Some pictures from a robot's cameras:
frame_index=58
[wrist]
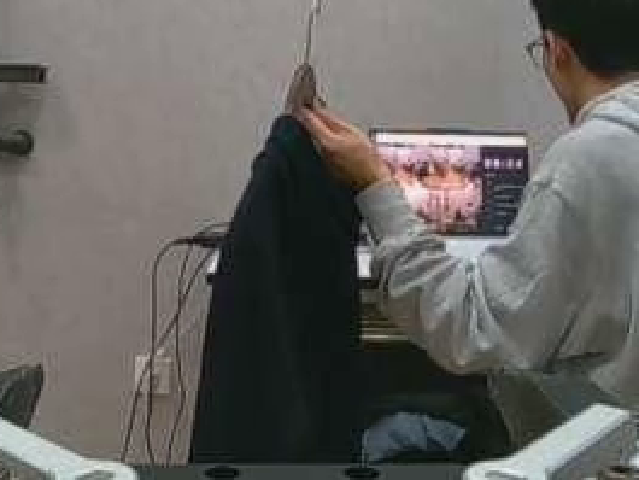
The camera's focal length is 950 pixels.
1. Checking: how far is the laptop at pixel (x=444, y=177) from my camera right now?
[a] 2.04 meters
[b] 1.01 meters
a
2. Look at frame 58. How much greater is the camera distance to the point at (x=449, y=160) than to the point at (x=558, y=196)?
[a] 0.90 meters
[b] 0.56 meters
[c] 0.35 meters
a
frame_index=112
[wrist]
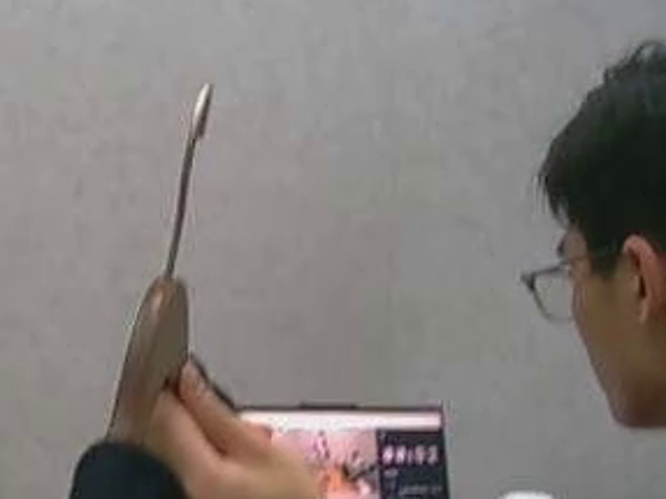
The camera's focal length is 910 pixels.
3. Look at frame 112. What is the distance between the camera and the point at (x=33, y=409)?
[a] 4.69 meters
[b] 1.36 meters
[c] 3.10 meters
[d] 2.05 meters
b
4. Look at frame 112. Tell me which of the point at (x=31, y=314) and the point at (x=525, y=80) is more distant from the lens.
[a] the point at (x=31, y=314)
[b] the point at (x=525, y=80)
b
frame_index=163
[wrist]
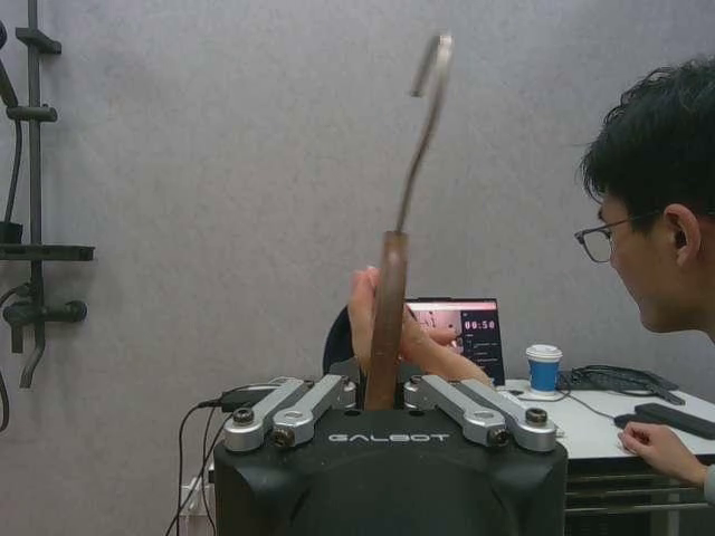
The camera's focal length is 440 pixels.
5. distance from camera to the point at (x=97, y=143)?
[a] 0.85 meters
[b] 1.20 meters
b
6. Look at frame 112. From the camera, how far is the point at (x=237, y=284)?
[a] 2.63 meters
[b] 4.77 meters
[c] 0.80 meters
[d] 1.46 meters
d
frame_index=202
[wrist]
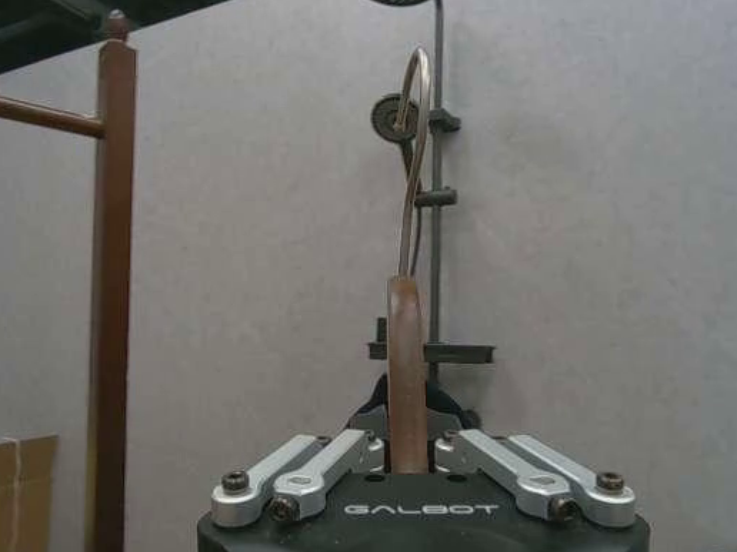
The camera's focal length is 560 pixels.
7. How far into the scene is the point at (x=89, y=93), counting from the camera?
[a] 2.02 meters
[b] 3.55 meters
a
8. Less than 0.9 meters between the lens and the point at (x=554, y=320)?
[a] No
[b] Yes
a
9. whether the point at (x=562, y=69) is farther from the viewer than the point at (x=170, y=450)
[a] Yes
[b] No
b
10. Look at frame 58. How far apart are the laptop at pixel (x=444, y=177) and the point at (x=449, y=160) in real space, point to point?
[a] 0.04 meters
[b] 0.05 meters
a
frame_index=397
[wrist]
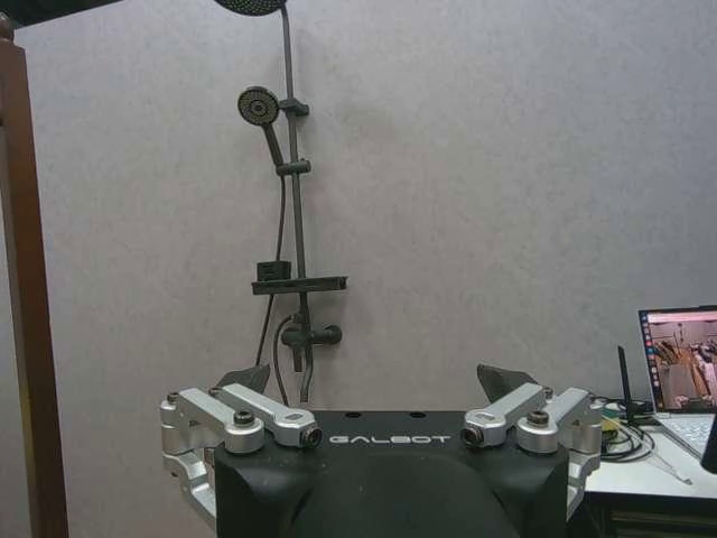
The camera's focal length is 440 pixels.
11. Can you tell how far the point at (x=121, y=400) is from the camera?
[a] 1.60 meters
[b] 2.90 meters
a
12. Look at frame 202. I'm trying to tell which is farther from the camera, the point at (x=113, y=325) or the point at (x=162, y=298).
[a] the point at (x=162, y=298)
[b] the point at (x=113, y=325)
a
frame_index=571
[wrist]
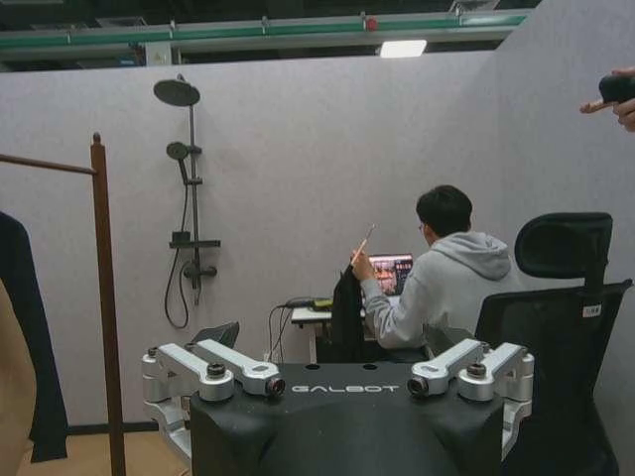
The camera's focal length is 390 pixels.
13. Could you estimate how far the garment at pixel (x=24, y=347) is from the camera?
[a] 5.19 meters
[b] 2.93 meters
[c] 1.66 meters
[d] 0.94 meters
d
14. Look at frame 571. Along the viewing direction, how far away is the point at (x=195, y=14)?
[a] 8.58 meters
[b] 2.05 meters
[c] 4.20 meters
c
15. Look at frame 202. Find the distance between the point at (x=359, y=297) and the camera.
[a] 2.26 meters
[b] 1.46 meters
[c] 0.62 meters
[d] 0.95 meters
b
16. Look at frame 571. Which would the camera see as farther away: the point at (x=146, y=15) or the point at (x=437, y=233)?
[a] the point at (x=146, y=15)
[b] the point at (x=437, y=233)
a
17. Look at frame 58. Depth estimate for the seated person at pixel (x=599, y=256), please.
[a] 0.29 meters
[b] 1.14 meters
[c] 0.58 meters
b
